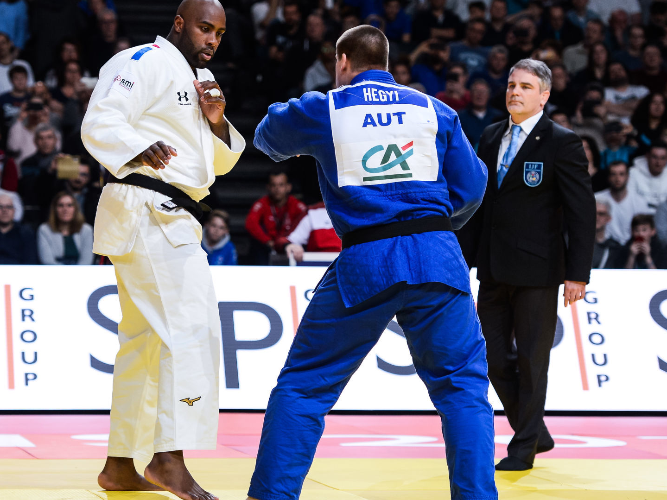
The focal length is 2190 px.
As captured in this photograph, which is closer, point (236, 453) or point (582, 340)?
point (236, 453)

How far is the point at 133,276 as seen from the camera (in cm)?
847

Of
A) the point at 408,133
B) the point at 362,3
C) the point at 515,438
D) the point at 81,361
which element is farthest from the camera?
the point at 362,3

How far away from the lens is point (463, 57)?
25116mm

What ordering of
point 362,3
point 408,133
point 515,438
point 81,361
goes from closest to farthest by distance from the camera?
point 408,133, point 515,438, point 81,361, point 362,3

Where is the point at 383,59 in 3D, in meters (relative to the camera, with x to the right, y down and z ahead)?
(0.18, -0.70, 8.01)

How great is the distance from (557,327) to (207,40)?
6.76 meters

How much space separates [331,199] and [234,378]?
21.3ft

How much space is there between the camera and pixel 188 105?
8.56 metres

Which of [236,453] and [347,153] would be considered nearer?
[347,153]

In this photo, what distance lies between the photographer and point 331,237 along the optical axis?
1858cm

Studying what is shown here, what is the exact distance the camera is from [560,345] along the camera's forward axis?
1493 cm

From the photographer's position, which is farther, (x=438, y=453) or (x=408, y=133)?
(x=438, y=453)

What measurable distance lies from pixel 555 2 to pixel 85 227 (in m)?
10.2

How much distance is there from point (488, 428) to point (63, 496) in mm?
1855

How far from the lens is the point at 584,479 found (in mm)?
9828

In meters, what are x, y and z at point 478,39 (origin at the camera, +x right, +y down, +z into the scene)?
(1.68, -2.44, 25.35)

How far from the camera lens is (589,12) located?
2726 centimetres

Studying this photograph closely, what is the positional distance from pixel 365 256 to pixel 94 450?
12.8ft

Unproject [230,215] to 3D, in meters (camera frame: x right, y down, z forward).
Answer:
(-1.11, -0.37, 23.56)

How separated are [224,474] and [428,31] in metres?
16.7

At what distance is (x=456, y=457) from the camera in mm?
7447

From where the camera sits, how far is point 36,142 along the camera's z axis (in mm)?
20766
